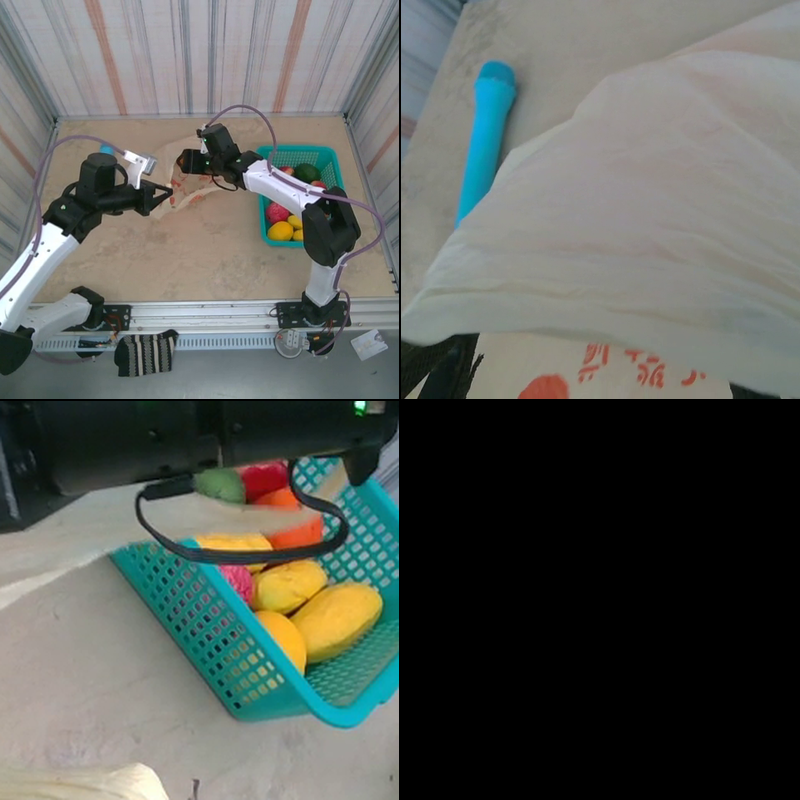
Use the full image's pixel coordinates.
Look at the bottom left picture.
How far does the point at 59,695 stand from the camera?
0.405m

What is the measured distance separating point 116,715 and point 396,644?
0.230 metres

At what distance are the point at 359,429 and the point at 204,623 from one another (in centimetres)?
26.5

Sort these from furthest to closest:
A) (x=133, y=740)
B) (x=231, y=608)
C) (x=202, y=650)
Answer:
(x=202, y=650) → (x=133, y=740) → (x=231, y=608)

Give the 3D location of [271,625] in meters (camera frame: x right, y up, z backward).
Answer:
(0.054, -0.020, -0.462)

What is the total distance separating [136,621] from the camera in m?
0.475

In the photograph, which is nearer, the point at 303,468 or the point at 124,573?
the point at 124,573

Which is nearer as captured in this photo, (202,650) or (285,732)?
(202,650)

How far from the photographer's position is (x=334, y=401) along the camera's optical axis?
172 mm

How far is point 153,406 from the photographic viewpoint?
172mm

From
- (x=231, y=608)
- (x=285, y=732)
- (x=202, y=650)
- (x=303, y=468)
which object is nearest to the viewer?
(x=231, y=608)

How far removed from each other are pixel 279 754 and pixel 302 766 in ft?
0.078

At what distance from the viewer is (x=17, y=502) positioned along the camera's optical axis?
0.160 meters

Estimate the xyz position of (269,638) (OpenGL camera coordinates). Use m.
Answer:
(0.044, -0.025, -0.386)

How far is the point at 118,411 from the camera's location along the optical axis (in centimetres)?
17.3

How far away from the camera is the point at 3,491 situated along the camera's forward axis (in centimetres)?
15.6

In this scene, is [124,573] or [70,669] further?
[124,573]

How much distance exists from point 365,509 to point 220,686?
0.770ft

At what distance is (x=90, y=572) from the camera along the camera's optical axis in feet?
1.560

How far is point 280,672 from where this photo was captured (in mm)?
381

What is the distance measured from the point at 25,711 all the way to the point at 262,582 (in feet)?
0.734

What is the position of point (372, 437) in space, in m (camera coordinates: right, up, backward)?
(0.051, 0.048, -0.184)
